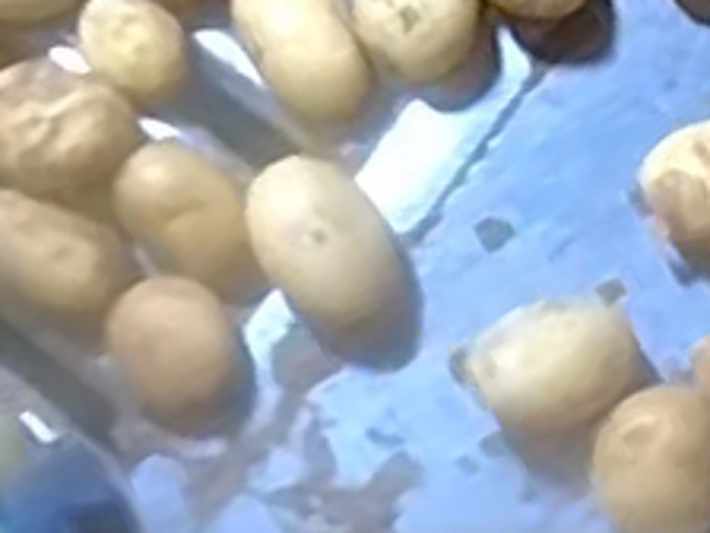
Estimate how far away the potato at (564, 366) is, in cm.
51.9
